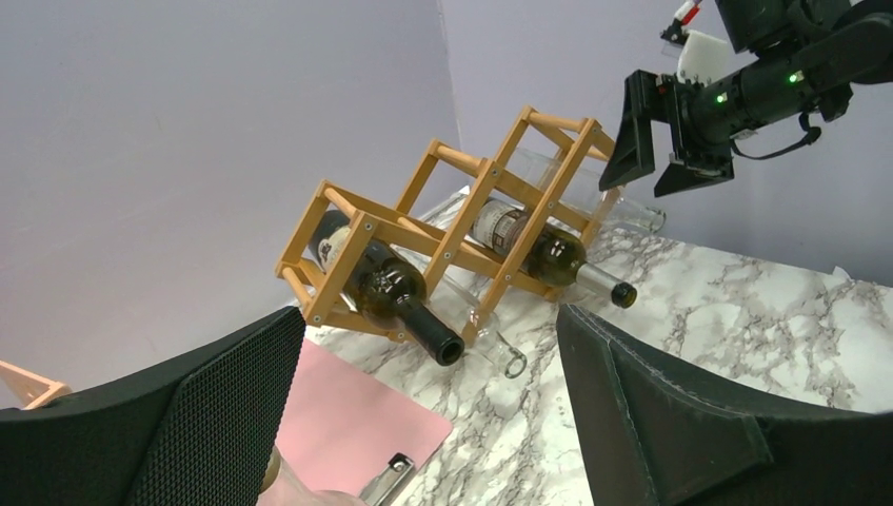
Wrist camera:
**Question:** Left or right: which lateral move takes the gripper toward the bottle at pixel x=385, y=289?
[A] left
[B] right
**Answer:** [A] left

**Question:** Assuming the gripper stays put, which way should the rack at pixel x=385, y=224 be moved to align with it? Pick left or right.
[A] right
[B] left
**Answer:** [A] right

